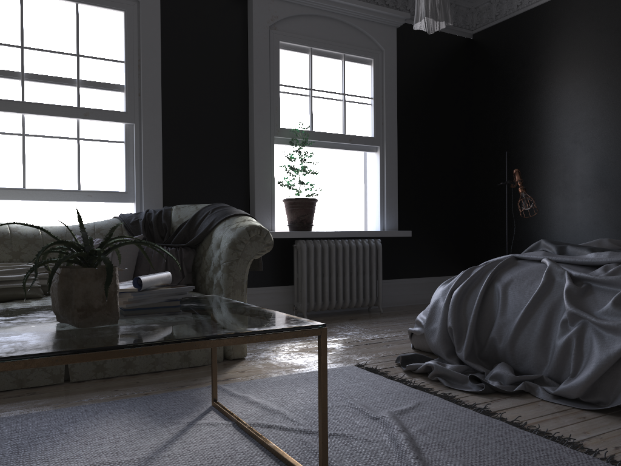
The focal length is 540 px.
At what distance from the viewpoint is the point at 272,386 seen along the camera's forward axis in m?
3.06

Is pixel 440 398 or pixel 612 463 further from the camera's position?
pixel 440 398

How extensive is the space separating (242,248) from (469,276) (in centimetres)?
156

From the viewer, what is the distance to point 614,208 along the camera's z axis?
552 centimetres

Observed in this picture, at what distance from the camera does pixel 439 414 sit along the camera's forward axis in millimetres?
2550

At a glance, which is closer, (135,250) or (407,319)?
(135,250)

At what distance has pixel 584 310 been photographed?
111 inches

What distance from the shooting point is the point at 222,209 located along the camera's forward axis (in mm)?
4244

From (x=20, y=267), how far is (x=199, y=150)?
2.17m

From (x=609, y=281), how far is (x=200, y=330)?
2.23 metres

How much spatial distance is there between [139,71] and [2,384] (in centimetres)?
306

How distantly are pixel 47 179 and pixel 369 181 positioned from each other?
359 cm

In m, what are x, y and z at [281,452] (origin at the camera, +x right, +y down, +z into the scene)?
(-0.11, 0.80, 2.05)

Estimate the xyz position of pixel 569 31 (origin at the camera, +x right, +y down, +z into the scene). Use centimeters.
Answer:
(286, -234, 593)

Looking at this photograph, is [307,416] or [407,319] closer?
[307,416]

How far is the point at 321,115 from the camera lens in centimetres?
591

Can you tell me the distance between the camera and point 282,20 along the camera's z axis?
5.66 meters

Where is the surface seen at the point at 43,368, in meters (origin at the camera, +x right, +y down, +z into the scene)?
(-1.55, 0.72, 3.13)

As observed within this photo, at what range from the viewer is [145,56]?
16.2 ft

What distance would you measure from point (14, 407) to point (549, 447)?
99.4 inches

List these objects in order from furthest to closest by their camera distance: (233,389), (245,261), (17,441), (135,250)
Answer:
1. (135,250)
2. (245,261)
3. (233,389)
4. (17,441)

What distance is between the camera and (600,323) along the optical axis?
2658mm

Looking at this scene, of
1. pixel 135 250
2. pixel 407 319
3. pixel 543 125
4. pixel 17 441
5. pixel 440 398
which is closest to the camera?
pixel 17 441
